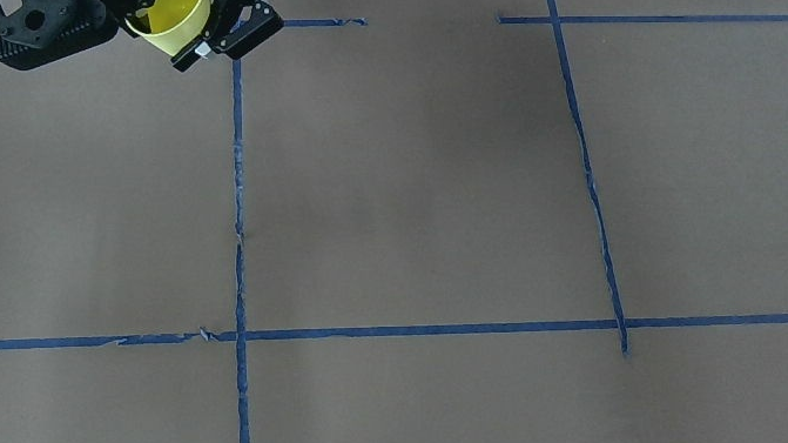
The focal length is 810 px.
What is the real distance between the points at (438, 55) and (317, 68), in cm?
15.1
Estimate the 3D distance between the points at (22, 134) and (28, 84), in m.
0.075
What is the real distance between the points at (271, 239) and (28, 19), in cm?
39.6
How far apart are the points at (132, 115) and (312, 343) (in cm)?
33.9
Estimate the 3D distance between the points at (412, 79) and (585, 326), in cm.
34.9
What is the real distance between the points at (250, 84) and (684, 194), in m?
0.515
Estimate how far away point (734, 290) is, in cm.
88.1
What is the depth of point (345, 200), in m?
0.906
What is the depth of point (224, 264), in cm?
86.8
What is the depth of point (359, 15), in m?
1.009
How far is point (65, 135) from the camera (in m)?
0.922
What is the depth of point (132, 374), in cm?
81.3
